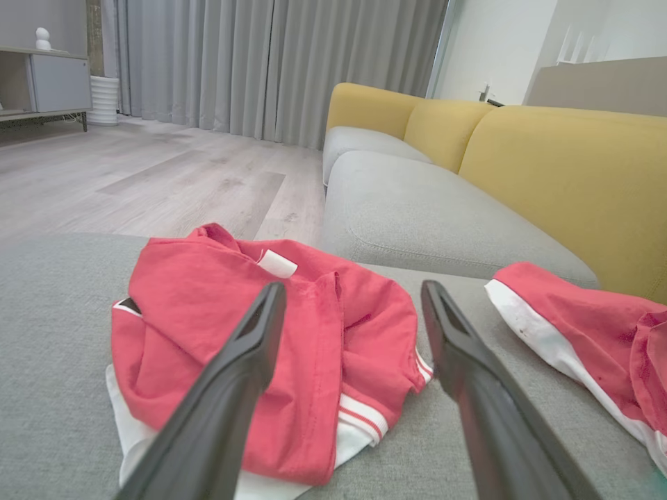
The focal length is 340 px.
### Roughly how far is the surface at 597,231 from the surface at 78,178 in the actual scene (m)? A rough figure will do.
Somewhere around 2.0 meters.

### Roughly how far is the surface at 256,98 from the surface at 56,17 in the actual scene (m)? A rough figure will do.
Somewhere around 1.5 meters.

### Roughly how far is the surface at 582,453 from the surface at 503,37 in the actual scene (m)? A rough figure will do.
Somewhere around 2.4 meters.

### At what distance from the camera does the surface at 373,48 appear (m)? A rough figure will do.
Estimated at 3.2 meters.

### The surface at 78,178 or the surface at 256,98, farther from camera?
The more distant is the surface at 256,98.

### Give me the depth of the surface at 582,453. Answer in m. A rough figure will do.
0.2 meters.

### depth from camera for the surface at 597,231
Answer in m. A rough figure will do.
Somewhere near 0.8 meters.

